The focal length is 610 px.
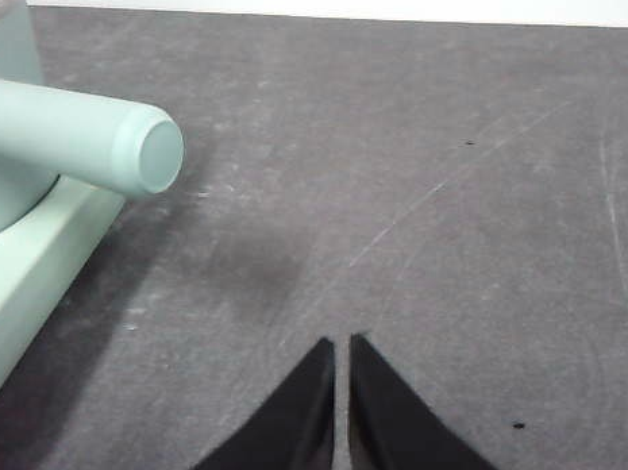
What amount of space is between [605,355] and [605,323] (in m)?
0.02

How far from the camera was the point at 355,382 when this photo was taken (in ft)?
0.34

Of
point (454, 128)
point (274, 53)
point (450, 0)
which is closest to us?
point (454, 128)

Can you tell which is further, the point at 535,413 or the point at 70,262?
the point at 70,262

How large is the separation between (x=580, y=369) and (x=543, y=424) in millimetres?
38

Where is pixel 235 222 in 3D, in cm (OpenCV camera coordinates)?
(-4.6, -0.8, 35.9)

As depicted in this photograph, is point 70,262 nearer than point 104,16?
Yes

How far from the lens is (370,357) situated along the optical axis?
0.11m

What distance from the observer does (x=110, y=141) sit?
0.20m

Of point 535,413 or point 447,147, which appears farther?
point 447,147

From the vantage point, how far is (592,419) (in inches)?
9.75

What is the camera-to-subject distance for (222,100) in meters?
0.50

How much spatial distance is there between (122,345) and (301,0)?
0.50 metres

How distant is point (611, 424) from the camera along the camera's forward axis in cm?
24.6

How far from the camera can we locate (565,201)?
0.38 meters

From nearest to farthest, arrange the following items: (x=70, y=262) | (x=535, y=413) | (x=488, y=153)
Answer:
(x=535, y=413)
(x=70, y=262)
(x=488, y=153)

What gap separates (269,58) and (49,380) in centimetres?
39.0

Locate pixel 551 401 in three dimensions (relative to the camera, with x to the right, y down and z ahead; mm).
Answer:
(99, 70, 255)

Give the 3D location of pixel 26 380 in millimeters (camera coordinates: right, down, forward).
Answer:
(-121, 61, 266)

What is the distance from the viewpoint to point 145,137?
0.643ft

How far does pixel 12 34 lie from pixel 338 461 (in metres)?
0.21

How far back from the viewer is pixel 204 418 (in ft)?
0.82
